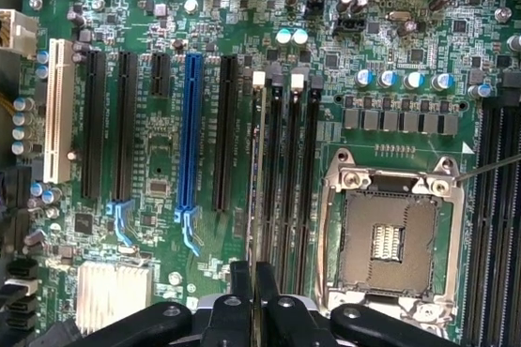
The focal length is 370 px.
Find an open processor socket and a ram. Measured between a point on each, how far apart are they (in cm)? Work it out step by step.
Open processor socket: at (387, 238), depth ≈ 20.9 cm
Ram: at (256, 167), depth ≈ 21.4 cm
Offset across the image ≈ 8.4 cm
Depth offset = 21.4 − 20.9 = 0.5 cm
Total distance = √(offset across the image² + depth offset²) = √(8.4² + 0.5²) = 8.4 cm
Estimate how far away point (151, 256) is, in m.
0.23
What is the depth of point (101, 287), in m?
0.22
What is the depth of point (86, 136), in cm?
22.1
